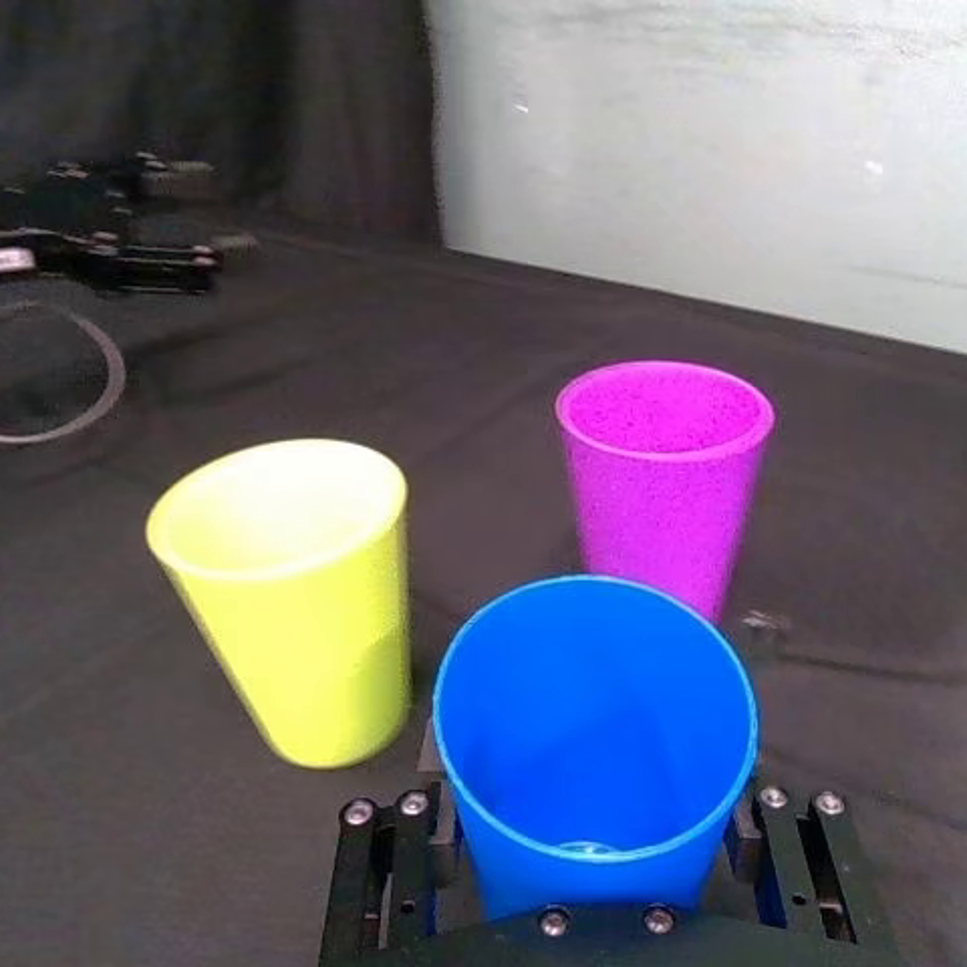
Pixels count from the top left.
Query: Which is nearest the camera out of the yellow-green cup @ (279, 542) and the blue cup @ (597, 710)?
Result: The blue cup
Query: narrower than 100 millimeters, the yellow-green cup @ (279, 542)?
Result: Yes
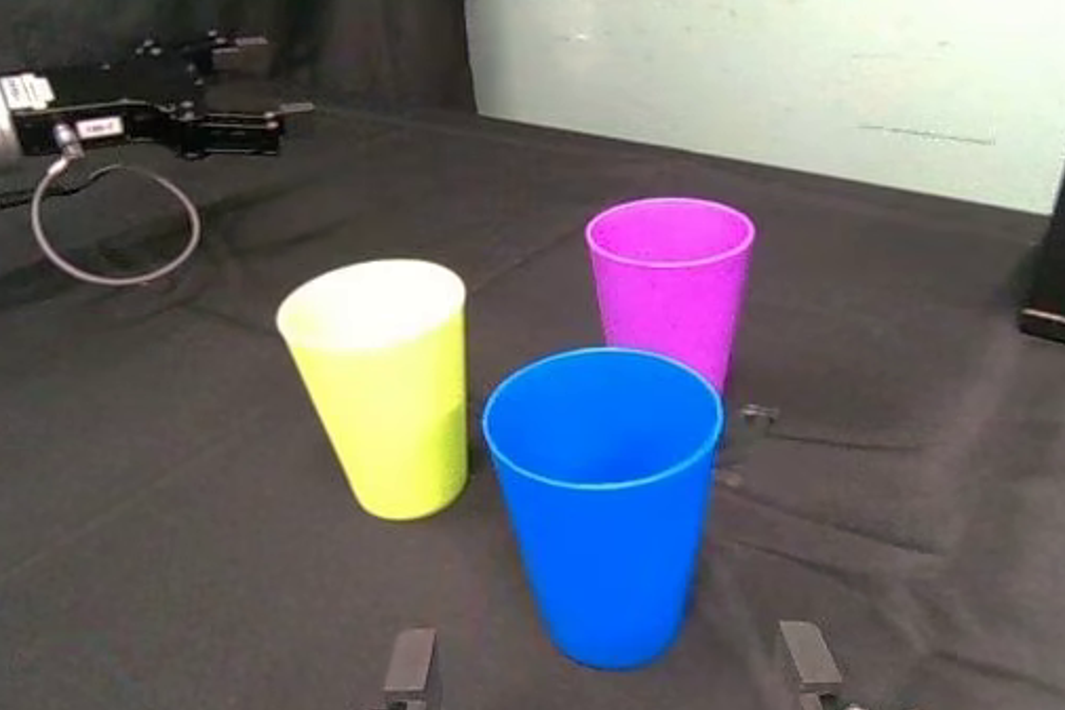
Query: narrower than 100 millimeters, the blue cup @ (599, 435)?
Result: Yes
